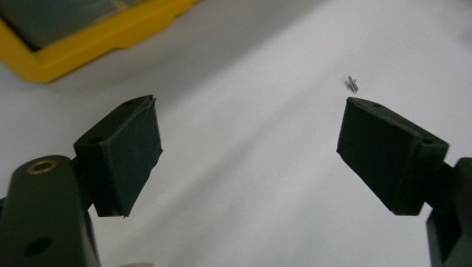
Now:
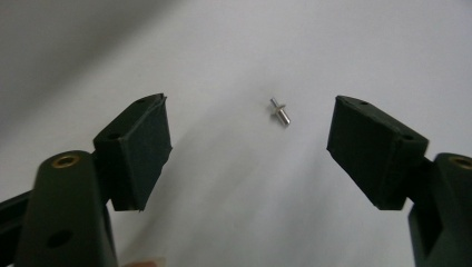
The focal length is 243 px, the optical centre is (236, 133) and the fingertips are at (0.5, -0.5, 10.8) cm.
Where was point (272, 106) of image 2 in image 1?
[348, 79]
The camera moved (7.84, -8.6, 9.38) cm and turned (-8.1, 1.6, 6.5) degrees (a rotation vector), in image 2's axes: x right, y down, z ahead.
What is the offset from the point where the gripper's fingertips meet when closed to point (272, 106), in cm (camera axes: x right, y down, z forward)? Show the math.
Match in image 1: (348, 79)
Lens distortion: small
Corrected for the turn = (348, 79) rotated by (8.1, -1.6, -6.5) degrees = (336, 30)
Shift in y = 30 - 106 = -76 px
Pixels from centre = 30 - 133 = -103 px
Depth = (focal length · move down - pixels from centre · move ahead) / shift = (243 · (-8.6) - (-103) · 9.38) / (-76) = (-2089.8 - (-966.14)) / (-76) = -1123.66 / (-76) = 14.8 cm
Right of the camera = (x - centre x) · depth / focal length = (272 - 236) · 14.8 / 243 = 2.2 cm
Down from the camera = (y - centre y) · depth / focal length = (106 - 133) · 14.8 / 243 = -1.6 cm
Offset = (right, down, depth) - fingertips = (2.2, -1.6, 14.8) - (0.5, -0.5, 10.8) = (1.7, -1.1, 4.0) cm
Between the fingers? no
